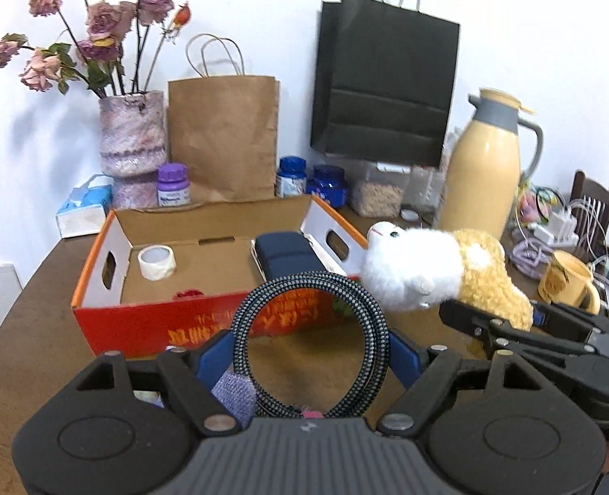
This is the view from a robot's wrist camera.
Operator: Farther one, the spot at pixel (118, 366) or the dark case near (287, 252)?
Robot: dark case near (287, 252)
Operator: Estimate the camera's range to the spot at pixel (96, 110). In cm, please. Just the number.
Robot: 49.1
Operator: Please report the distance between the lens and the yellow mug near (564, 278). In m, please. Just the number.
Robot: 0.371
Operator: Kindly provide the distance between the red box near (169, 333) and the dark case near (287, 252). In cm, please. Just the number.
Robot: 16.9
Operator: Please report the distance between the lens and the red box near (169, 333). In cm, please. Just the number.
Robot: 25.9
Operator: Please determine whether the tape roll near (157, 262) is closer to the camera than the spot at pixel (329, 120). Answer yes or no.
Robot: Yes.
